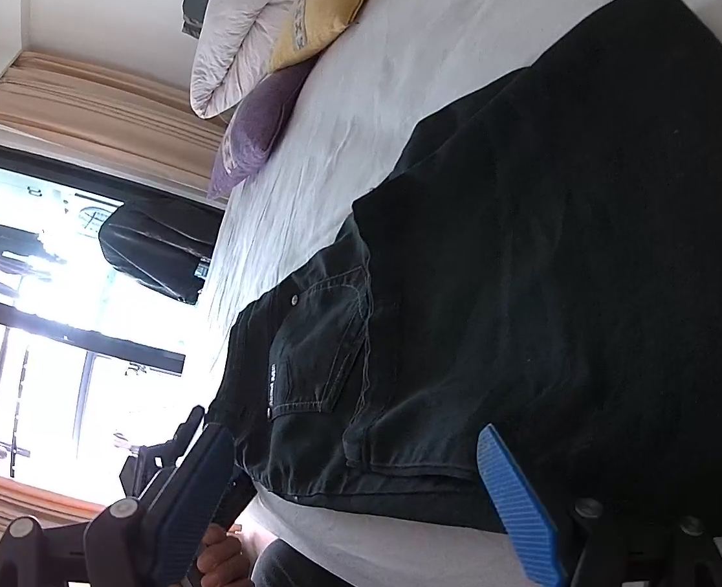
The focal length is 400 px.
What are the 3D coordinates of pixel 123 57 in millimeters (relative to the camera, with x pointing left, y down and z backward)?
(1601, -1657, -2018)

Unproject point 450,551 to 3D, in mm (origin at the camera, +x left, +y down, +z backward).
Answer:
(-47, 132, -170)

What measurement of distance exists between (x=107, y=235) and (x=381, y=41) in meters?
1.762

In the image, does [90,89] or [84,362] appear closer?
[90,89]

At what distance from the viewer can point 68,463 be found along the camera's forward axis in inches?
93.44

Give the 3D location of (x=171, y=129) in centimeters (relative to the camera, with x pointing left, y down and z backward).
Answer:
(119.4, -107.0, -218.2)

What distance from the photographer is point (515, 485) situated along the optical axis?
82mm

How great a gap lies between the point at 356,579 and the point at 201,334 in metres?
0.890

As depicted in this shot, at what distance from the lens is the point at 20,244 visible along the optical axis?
1996 millimetres

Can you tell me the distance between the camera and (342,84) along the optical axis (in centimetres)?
62.0

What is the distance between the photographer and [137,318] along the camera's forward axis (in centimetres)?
236.7

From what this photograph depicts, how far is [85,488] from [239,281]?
118.92 inches

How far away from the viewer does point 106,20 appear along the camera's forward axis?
67.01 inches

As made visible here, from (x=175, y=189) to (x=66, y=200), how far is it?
0.901 meters

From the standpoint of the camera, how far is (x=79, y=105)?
74.48 inches

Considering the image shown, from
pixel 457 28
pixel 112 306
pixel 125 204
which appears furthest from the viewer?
pixel 112 306

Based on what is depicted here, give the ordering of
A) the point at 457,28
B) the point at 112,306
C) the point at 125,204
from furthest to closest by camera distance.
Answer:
1. the point at 112,306
2. the point at 125,204
3. the point at 457,28

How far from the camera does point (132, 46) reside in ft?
6.397

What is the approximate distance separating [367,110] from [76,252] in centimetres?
263.0

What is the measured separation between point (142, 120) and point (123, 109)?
6.50 inches

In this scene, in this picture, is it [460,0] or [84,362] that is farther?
[84,362]

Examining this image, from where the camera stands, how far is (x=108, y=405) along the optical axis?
2631mm

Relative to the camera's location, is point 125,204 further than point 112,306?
No
